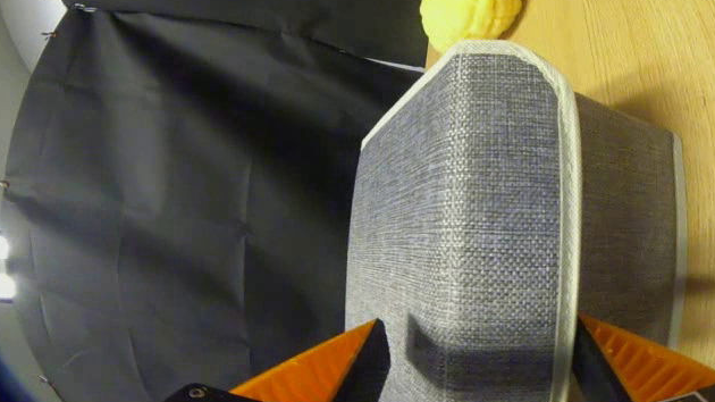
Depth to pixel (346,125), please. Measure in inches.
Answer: 42.8 inches
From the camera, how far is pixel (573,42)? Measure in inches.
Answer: 12.3 inches
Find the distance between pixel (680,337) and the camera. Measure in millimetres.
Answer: 171 millimetres
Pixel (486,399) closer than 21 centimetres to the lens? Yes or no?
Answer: Yes
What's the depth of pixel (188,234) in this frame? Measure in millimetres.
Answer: 989 millimetres
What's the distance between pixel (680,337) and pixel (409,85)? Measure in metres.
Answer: 1.090 metres
